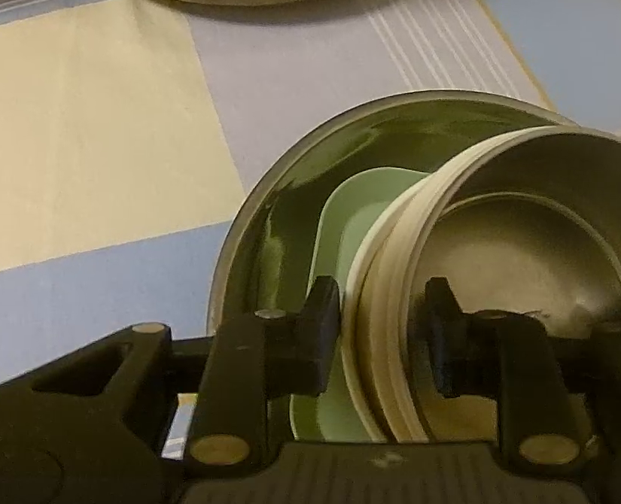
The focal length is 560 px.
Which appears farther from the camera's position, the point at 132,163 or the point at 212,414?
the point at 132,163

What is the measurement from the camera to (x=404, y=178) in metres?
0.243

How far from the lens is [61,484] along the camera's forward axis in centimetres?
5.8

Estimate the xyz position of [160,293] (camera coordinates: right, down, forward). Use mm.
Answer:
(-64, 19, 233)

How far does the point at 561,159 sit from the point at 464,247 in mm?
45

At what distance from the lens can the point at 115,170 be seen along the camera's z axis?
249 mm

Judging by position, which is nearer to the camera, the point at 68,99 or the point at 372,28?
the point at 68,99

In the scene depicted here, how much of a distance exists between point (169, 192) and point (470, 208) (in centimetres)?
13.5

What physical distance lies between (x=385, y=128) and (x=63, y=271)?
0.155 m

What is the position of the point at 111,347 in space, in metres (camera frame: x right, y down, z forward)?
(-0.035, 0.018, 0.094)

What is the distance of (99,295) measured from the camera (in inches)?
9.06

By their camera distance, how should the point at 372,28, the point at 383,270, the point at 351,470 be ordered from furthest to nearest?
the point at 372,28, the point at 383,270, the point at 351,470

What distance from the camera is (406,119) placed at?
0.771ft

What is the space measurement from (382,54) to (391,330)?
0.198 meters

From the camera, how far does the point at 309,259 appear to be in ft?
0.738

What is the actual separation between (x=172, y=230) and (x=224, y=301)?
0.197ft

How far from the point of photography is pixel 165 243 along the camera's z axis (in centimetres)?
24.1

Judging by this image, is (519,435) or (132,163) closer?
(519,435)

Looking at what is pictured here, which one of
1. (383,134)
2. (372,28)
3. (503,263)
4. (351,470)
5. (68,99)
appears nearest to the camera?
(351,470)

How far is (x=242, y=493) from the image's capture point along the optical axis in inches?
2.34

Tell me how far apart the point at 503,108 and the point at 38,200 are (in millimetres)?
219

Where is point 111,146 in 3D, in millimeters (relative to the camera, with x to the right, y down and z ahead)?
(-96, -47, 253)

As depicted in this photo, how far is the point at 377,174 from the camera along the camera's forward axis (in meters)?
0.240
